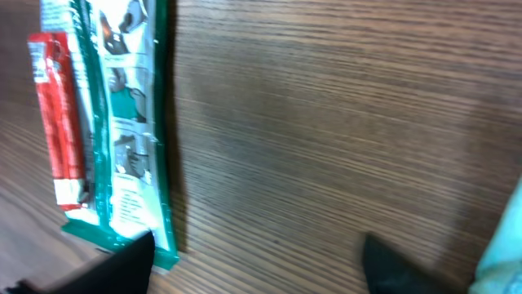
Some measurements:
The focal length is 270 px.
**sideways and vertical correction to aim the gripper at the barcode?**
Left: 7.1 in, up: 2.2 in

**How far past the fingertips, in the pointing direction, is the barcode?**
6.0 in

